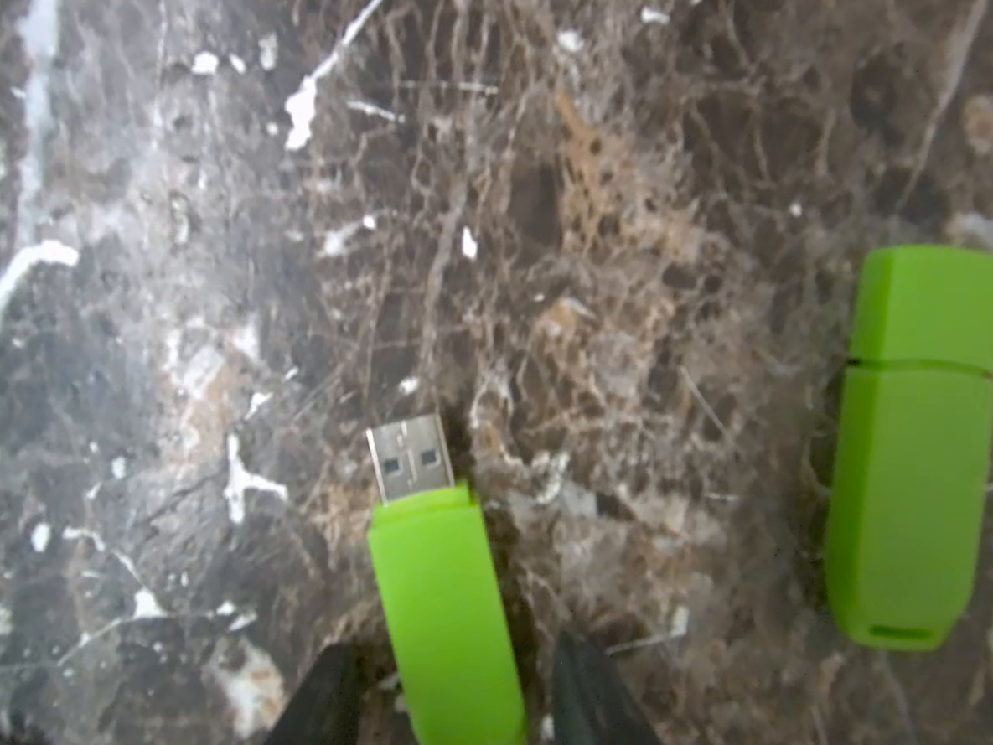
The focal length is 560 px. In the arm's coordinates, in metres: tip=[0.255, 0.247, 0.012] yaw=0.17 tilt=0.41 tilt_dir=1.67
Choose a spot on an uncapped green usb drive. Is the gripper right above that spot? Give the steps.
Uncapped green usb drive: pixel (443, 606)
Spot straight below the gripper: (463, 667)
Gap right in the image ≈ -0.004 m
Gap up in the image ≈ 0.013 m
Image right, in the arm's axes = (cos(yaw), sin(yaw)) = (cos(0.17), sin(0.17)) = (0.986, 0.169)
Image up, in the arm's axes = (-sin(yaw), cos(yaw)) = (-0.169, 0.986)
Move = gap right × image right + gap up × image up = -0.004 × (0.986, 0.169) + 0.013 × (-0.169, 0.986) = (-0.006, 0.012) m
Target = tip + move = (0.255, 0.247) + (-0.006, 0.012) = (0.249, 0.259) m
Distance to move = √((-0.006)² + 0.012²) = 0.013 m
Lined up (within 0.02 m)? 0.013 < 0.02, so yes
